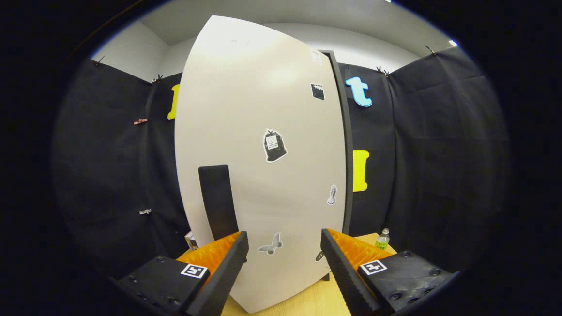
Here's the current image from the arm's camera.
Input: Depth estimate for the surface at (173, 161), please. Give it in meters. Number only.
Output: 0.879
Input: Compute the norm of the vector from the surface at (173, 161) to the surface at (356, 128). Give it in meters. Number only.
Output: 1.252
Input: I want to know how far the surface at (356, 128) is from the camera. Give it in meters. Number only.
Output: 0.975
